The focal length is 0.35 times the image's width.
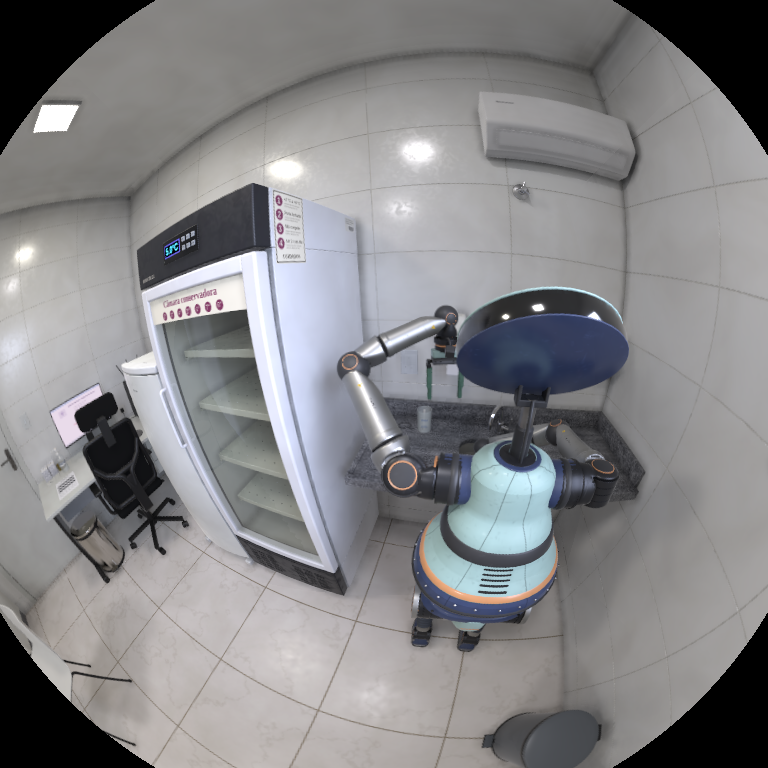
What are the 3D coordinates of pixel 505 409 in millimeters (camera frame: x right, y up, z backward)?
(590, -124, -1213)

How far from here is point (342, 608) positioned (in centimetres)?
113.7

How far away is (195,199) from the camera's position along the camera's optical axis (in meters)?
1.177

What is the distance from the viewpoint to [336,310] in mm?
968

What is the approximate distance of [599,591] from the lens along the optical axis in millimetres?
673

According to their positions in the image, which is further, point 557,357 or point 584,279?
point 584,279

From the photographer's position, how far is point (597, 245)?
805mm

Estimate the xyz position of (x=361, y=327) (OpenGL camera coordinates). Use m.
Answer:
(-0.105, 0.264, -1.238)

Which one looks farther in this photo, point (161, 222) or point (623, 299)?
point (161, 222)

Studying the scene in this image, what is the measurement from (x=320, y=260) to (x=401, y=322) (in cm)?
50.6

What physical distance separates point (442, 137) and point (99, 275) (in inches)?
108.65

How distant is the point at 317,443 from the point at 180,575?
64.98 inches

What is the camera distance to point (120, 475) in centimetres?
104.1

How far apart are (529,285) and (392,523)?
1.695 m

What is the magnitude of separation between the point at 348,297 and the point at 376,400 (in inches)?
23.98

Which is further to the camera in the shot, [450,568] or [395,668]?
[395,668]

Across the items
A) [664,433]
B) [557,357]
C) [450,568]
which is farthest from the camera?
[664,433]

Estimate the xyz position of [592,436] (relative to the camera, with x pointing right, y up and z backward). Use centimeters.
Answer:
(103.8, -26.1, -104.3)

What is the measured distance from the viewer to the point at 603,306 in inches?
9.41

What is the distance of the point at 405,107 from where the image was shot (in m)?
0.758

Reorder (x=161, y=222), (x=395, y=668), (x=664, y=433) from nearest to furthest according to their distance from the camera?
(x=664, y=433) → (x=395, y=668) → (x=161, y=222)

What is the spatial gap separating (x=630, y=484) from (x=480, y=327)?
107.6 cm

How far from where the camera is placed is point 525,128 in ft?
1.881
